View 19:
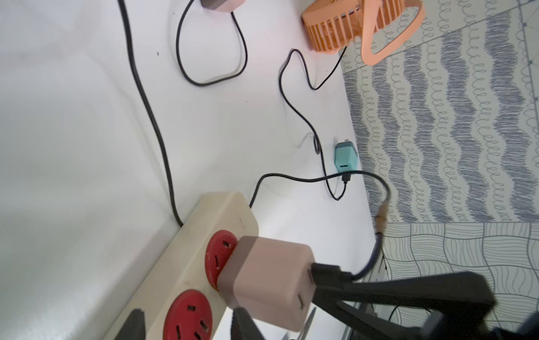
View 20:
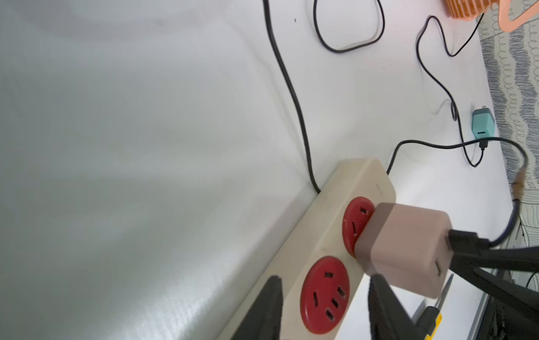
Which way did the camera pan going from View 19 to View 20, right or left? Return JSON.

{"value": "left"}

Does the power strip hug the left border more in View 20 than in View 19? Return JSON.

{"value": "no"}

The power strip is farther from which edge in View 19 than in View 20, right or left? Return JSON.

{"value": "right"}

